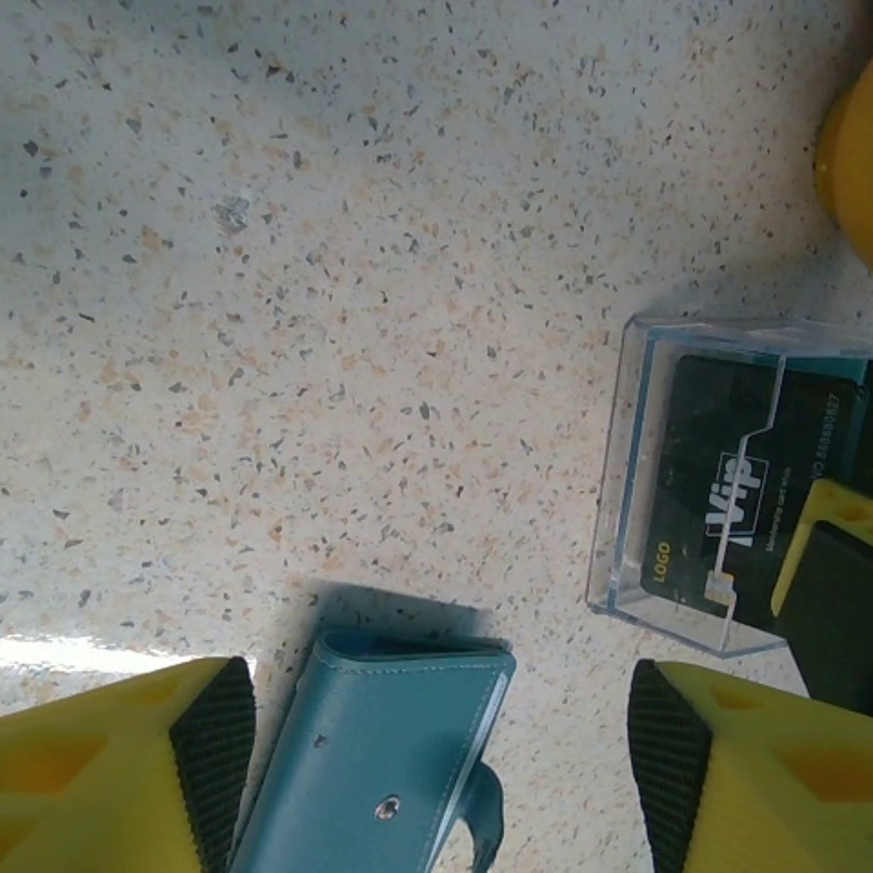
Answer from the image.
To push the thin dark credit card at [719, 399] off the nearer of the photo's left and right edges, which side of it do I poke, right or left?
left

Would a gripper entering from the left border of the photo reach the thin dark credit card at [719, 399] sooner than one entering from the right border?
no

